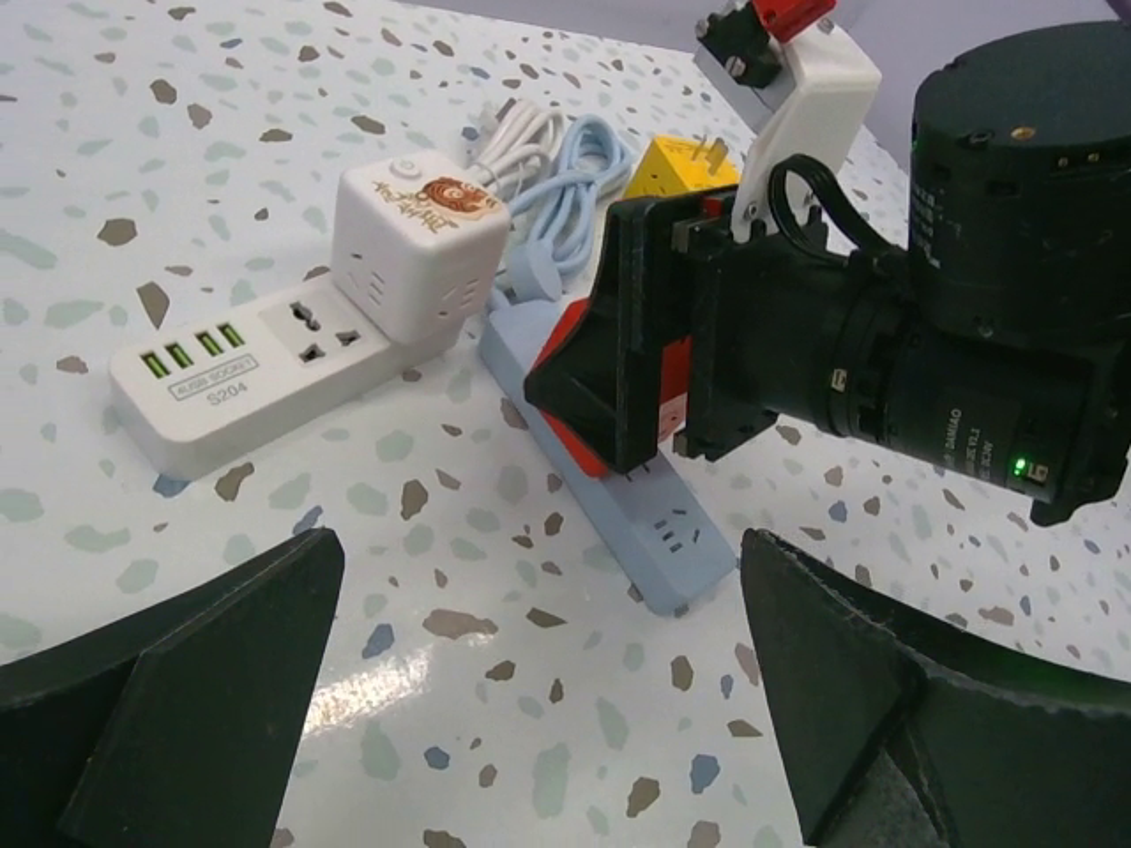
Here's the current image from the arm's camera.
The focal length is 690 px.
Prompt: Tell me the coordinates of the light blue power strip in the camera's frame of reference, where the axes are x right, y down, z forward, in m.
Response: 0.032, 0.039, 0.324

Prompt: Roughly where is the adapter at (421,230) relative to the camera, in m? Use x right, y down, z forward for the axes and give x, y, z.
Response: -0.061, -0.079, 0.271

